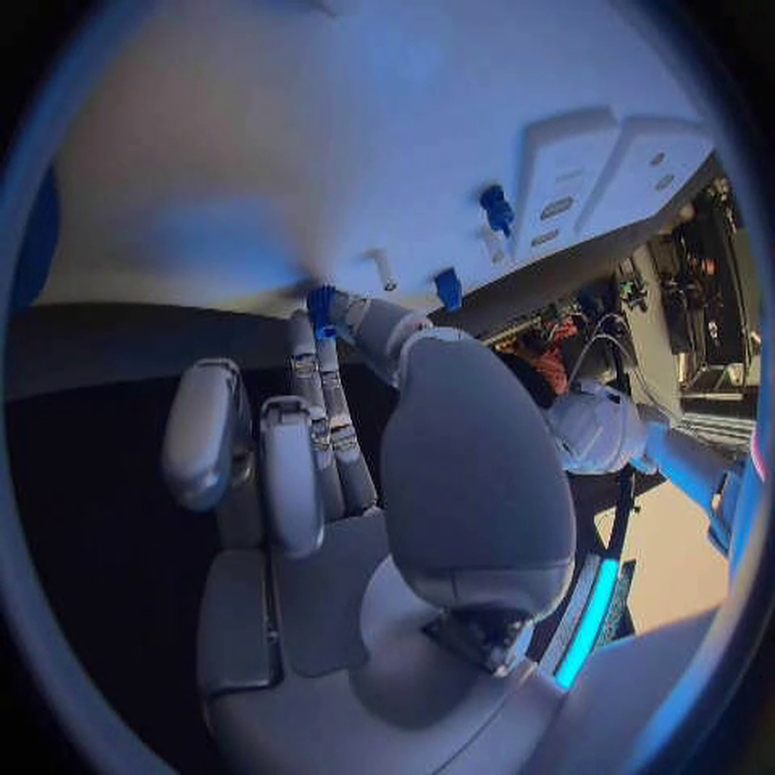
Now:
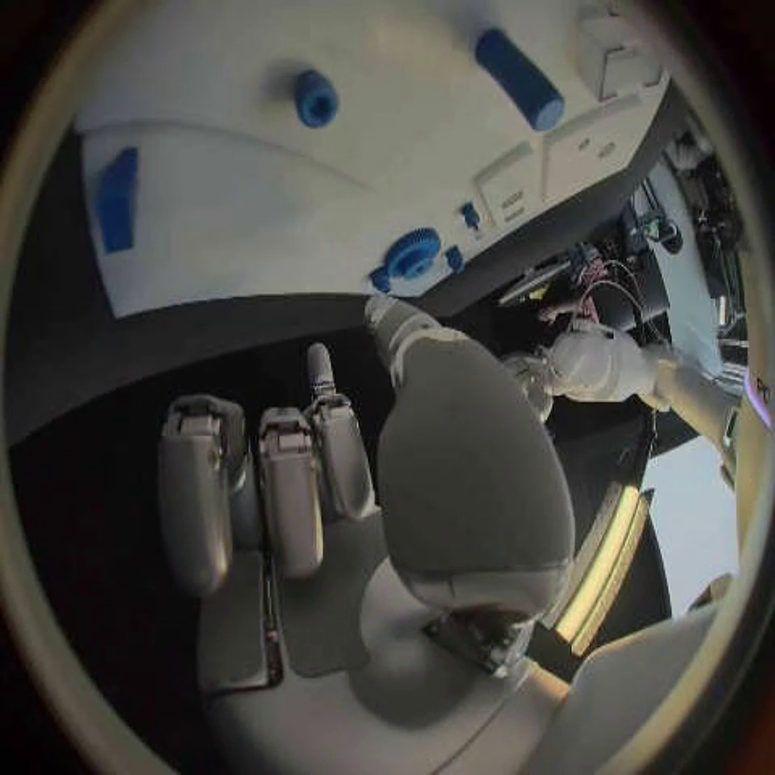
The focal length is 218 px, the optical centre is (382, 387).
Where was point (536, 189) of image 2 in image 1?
[581, 207]
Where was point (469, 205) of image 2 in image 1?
[497, 192]
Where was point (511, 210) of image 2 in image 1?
[545, 227]
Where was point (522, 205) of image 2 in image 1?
[560, 224]
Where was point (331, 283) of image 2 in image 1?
[233, 291]
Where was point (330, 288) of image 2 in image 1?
[232, 300]
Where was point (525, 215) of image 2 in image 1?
[549, 245]
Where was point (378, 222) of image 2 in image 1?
[319, 144]
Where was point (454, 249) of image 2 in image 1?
[449, 273]
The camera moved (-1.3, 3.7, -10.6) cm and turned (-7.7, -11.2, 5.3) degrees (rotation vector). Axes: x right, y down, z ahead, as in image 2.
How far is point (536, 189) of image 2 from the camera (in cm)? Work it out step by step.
In image 1: (581, 207)
Lens distortion: too large to triangulate
Depth by eye ≈ 15.6 cm
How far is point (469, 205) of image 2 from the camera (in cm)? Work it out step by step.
In image 1: (497, 192)
Lens distortion: too large to triangulate
Depth by eye ≈ 16.7 cm
